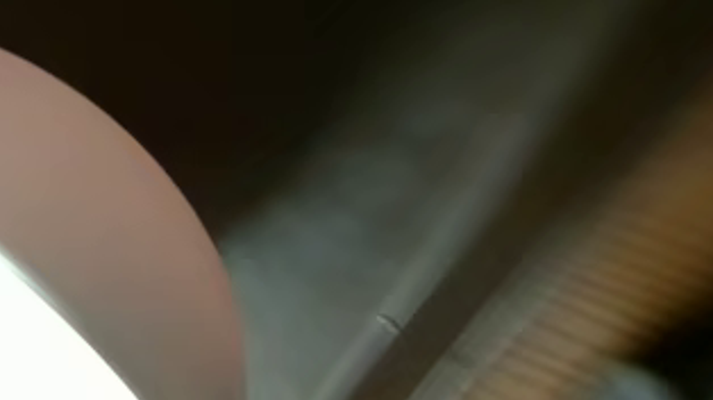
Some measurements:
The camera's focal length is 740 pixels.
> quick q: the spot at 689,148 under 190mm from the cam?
yes
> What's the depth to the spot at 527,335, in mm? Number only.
163
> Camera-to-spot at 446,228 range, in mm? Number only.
151
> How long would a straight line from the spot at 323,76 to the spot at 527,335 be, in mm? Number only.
72
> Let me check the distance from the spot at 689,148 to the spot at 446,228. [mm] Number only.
44
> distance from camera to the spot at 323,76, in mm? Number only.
135
